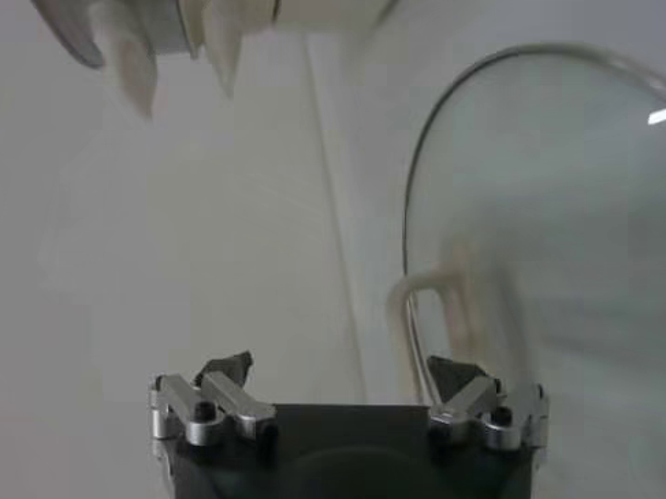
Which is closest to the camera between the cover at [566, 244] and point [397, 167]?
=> cover at [566, 244]
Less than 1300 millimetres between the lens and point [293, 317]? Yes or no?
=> yes
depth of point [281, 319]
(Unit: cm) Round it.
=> 61
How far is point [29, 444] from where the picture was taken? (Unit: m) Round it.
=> 0.56
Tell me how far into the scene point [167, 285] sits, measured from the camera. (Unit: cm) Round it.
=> 58
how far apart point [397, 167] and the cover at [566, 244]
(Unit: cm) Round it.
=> 20
